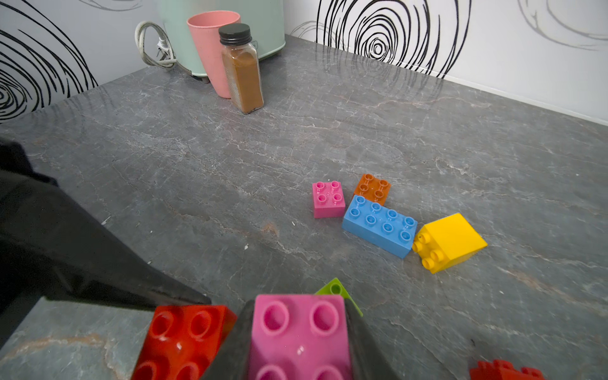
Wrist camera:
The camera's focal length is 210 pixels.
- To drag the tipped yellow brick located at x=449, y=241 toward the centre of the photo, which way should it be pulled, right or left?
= left
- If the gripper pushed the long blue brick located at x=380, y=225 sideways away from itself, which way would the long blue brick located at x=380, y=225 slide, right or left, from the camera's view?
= right
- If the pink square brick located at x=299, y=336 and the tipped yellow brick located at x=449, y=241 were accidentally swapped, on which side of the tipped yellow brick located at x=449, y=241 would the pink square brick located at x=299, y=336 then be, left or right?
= right
